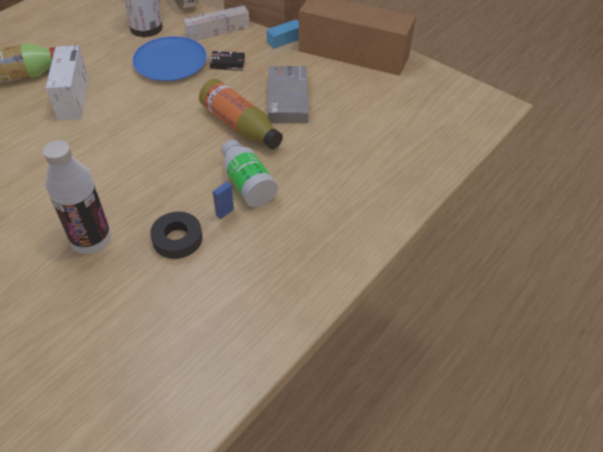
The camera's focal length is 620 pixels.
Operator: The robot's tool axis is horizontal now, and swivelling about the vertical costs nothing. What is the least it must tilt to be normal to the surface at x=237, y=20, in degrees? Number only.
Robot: 1
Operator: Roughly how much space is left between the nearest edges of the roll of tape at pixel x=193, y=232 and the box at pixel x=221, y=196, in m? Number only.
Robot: 0.031
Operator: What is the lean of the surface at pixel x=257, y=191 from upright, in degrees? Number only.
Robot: 0
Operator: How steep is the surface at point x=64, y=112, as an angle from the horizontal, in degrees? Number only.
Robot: 90
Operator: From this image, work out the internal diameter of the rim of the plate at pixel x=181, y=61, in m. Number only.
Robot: 0.127
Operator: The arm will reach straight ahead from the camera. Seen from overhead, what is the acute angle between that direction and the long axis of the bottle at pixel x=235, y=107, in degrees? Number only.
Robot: 45
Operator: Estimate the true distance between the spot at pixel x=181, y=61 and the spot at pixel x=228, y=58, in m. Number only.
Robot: 0.088
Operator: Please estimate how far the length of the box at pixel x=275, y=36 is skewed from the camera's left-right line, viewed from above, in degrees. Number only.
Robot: 33
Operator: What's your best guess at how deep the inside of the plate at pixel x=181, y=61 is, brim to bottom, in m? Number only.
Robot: 0.009
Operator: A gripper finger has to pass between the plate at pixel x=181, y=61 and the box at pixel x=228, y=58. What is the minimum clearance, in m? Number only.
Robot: 0.008
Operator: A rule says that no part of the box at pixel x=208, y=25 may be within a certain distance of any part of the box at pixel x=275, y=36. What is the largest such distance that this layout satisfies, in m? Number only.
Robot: 0.057
